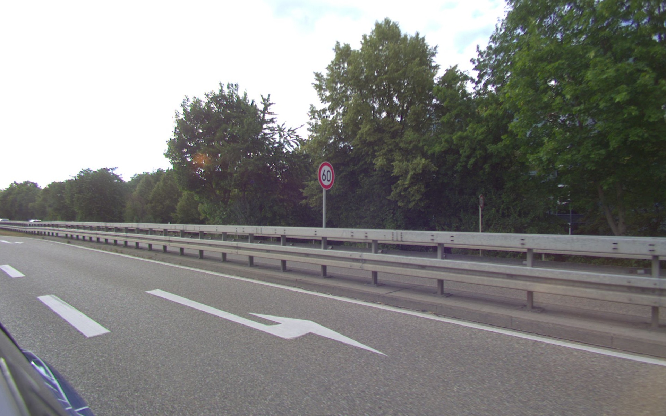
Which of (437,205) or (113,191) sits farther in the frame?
(113,191)

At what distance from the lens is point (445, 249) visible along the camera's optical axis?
5.70 metres

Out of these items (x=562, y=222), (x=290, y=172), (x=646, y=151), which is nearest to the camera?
(x=646, y=151)

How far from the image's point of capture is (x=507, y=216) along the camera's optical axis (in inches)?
677

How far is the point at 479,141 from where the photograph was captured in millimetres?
14974

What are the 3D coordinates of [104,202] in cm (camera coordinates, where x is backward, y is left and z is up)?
(-5526, 3568, 73)

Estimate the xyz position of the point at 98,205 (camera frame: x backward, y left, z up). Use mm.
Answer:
(-54267, 36013, 150)

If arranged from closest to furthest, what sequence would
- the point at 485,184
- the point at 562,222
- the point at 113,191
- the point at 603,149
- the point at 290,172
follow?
the point at 603,149 → the point at 562,222 → the point at 485,184 → the point at 290,172 → the point at 113,191

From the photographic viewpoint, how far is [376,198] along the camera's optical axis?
21291 millimetres

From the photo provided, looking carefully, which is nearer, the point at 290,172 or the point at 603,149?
the point at 603,149

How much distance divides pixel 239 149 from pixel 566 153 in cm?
2026

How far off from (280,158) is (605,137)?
2163 cm

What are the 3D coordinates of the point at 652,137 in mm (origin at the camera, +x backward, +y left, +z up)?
(-10657, -9998, 2074)

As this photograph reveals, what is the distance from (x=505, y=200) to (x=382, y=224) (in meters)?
6.87

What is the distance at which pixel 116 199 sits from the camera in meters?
56.8

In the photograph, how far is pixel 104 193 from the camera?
181 feet

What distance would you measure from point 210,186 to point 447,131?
26024mm

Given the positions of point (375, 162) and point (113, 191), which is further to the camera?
point (113, 191)

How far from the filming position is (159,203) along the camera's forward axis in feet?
210

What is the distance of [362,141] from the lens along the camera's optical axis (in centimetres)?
1883

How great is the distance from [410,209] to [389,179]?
224 centimetres

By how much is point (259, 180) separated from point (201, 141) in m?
6.51

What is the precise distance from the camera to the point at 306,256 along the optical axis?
7357mm
